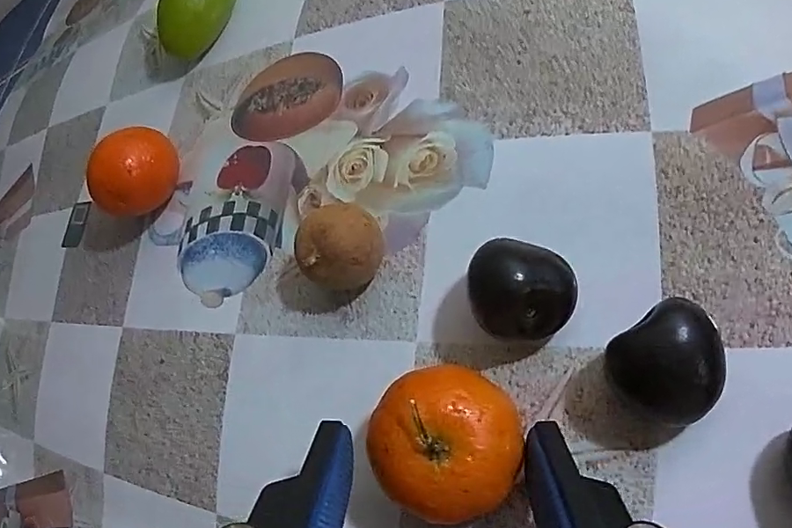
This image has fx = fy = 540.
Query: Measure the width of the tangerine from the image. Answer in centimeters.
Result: 3.7 centimetres
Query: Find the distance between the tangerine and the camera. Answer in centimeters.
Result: 11.3 centimetres
